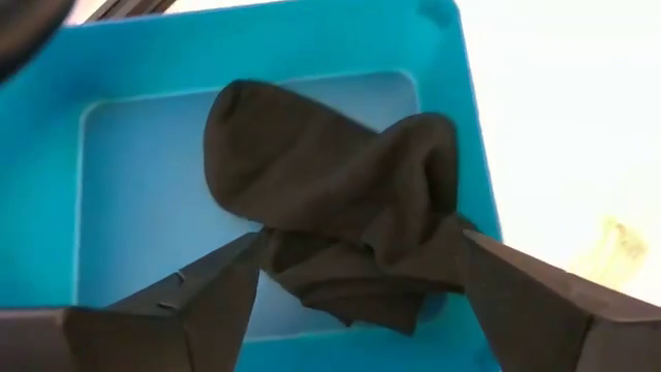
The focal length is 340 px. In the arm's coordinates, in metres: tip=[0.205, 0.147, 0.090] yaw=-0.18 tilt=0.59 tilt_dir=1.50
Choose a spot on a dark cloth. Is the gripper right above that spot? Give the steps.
Dark cloth: pixel (341, 196)
Going straight down, the gripper lands at: (362, 257)
Gap right in the picture ≈ -0.010 m
Gap up in the picture ≈ 0.033 m
Picture right, in the arm's axes = (cos(yaw), sin(yaw)) = (cos(-0.18), sin(-0.18)) = (0.984, -0.179)
Picture up, in the arm's axes = (-sin(yaw), cos(yaw)) = (0.179, 0.984)
Move = gap right × picture right + gap up × picture up = -0.010 × (0.984, -0.179) + 0.033 × (0.179, 0.984) = (-0.004, 0.034) m
Target = tip + move = (0.205, 0.147) + (-0.004, 0.034) = (0.201, 0.181) m
Length of the move = √((-0.004)² + 0.034²) = 0.034 m
Lined up (within 0.02 m)? 0.034 ≥ 0.02, so no
